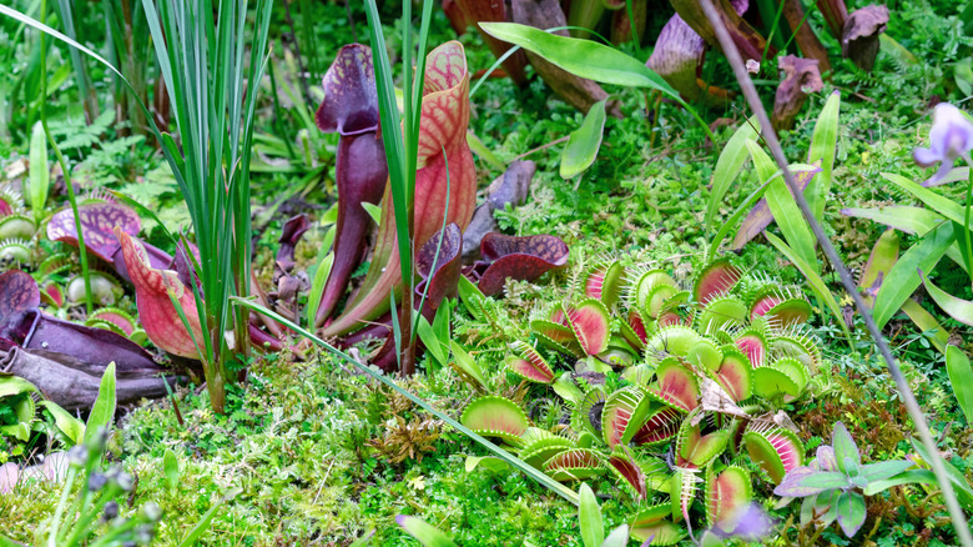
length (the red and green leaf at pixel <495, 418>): 2.5cm.
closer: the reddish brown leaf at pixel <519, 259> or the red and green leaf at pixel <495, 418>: The red and green leaf.
